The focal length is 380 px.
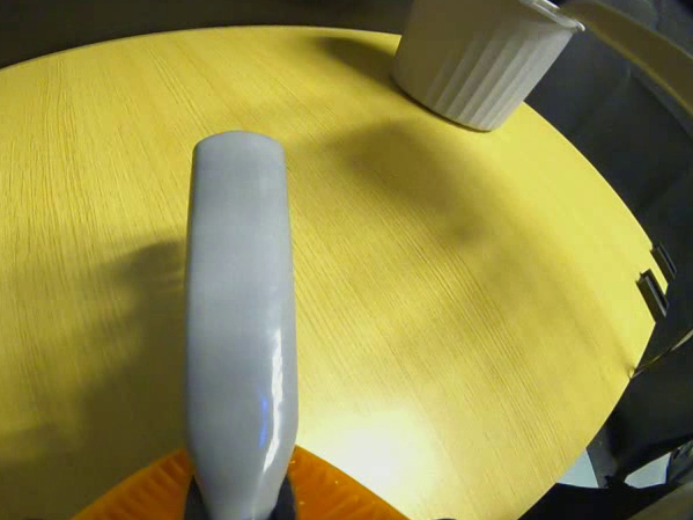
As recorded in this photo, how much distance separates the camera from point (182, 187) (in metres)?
0.256

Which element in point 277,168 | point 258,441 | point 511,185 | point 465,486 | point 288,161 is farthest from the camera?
point 511,185

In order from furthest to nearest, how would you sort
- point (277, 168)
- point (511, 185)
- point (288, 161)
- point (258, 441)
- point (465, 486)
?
point (511, 185) > point (288, 161) > point (465, 486) > point (277, 168) > point (258, 441)

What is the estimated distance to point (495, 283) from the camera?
322 millimetres

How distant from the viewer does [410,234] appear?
12.26 inches

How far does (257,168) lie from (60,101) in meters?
0.325

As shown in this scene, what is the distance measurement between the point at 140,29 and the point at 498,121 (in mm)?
520

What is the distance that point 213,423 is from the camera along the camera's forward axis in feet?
0.296

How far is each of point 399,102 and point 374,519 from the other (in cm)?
48.6

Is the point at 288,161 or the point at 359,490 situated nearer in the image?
the point at 359,490

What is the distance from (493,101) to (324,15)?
341 mm

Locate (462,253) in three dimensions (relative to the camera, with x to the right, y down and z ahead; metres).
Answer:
(0.106, -0.008, 0.324)

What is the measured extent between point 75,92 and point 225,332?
0.381 meters

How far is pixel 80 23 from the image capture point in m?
0.292

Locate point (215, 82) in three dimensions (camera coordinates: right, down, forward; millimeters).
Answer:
(-130, -227, 350)

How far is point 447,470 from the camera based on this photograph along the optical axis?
212 mm

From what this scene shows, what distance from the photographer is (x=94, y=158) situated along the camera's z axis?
0.242 m

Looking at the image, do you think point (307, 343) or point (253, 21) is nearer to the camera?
point (307, 343)

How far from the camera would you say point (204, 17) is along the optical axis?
1.347 feet

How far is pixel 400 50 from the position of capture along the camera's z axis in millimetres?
445

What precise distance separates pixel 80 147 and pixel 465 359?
0.371 metres

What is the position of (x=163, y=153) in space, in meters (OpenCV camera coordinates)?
(-0.146, -0.104, 0.268)

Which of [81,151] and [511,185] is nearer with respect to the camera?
[81,151]
